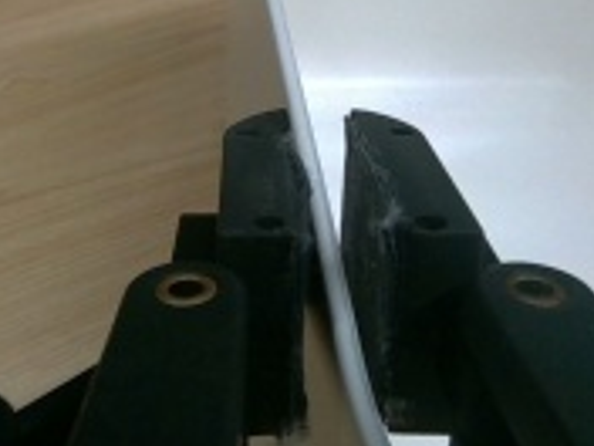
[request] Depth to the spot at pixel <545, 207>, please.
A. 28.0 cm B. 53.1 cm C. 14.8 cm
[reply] A. 28.0 cm
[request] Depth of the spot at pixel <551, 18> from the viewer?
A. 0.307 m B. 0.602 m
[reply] A. 0.307 m
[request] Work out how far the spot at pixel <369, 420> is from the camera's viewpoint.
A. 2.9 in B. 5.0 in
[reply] A. 2.9 in
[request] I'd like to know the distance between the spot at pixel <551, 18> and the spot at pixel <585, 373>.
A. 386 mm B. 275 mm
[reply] B. 275 mm
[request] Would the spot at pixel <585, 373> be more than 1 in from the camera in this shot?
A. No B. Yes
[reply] B. Yes
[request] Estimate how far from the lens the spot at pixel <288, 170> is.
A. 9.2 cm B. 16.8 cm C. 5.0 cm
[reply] A. 9.2 cm
